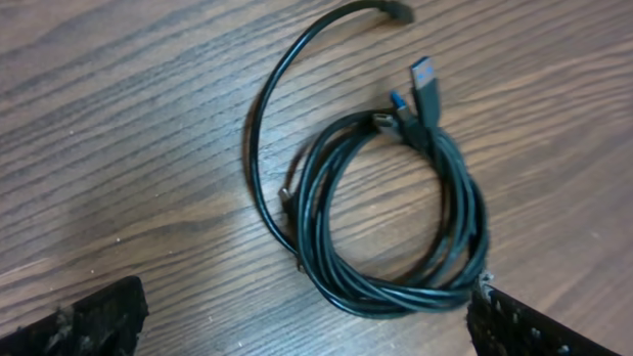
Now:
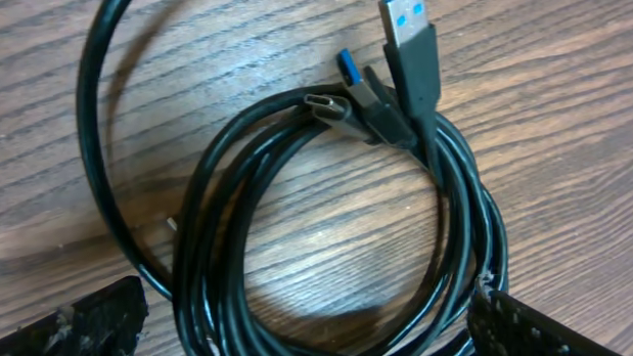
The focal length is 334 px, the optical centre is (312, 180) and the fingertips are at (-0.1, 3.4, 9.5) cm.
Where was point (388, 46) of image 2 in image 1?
[413, 88]
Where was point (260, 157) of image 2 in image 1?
[339, 157]
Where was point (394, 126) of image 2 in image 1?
[417, 134]
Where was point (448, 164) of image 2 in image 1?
[447, 160]
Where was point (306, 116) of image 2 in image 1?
[364, 128]
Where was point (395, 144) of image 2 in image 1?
[417, 146]
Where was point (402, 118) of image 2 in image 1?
[421, 129]
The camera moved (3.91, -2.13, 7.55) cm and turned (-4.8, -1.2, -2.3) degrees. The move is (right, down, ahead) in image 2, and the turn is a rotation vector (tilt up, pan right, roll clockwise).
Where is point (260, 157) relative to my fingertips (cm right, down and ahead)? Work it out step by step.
Match in image 1: (339, 157)
Lens distortion: small
Corrected for the turn = (339, 157) rotated by (4.8, 1.2, 2.3) degrees = (348, 130)
Shift in x = 348 − 260 = 88 px
Pixels from centre = 348 − 312 = 36 px
Depth = (focal length × move right − pixels from centre × move ahead) ÷ shift = (334 × 3.91 − 36 × 7.55) ÷ 88 = (1305.94 − 271.8) ÷ 88 = 1034.14 ÷ 88 = 11.8 cm
Right of the camera = (x − centre x) × depth ÷ focal length = (260 − 312) × 11.8 ÷ 334 = -1.8 cm
Down from the camera = (y − centre y) × depth ÷ focal length = (157 − 180) × 11.8 ÷ 334 = -0.8 cm
From the fingertips = (right, down, depth) − fingertips = (-1.8, -0.8, 11.8) − (-0.1, 3.4, 9.5) = (-1.7, -4.2, 2.3) cm
Between the fingers? no
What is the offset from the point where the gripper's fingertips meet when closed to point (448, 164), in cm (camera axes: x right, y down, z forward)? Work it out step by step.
Match in image 1: (447, 160)
Lens distortion: small
Corrected for the turn = (447, 160) rotated by (4.8, 1.2, 2.3) degrees = (458, 137)
Shift in y = 137 − 164 = -27 px
Pixels from centre = 137 − 180 = -43 px
Depth = (focal length × move down − pixels from centre × move ahead) ÷ shift = (334 × (-2.13) − (-43) × 7.55) ÷ (-27) = (-711.42 − (-324.65)) ÷ (-27) = -386.77 ÷ (-27) = 14.3 cm
Right of the camera = (x − centre x) × depth ÷ focal length = (448 − 312) × 14.3 ÷ 334 = 5.8 cm
Down from the camera = (y − centre y) × depth ÷ focal length = (164 − 180) × 14.3 ÷ 334 = -0.7 cm
From the fingertips = (right, down, depth) − fingertips = (5.8, -0.7, 14.3) − (-0.1, 3.4, 9.5) = (5.9, -4.1, 4.8) cm
Between the fingers? no
